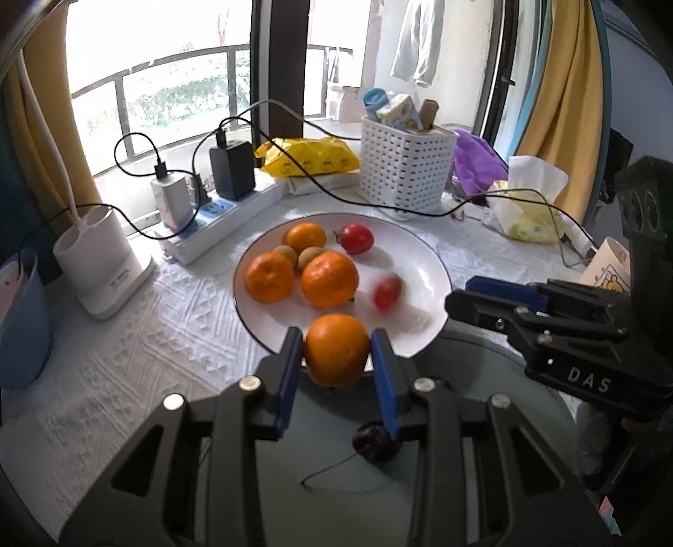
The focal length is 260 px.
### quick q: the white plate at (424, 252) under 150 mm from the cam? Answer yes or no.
No.

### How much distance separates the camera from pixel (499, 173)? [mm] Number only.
359

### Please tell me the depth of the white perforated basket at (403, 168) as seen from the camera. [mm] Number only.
267

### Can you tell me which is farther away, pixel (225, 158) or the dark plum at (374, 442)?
pixel (225, 158)

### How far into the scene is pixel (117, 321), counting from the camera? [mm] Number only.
180

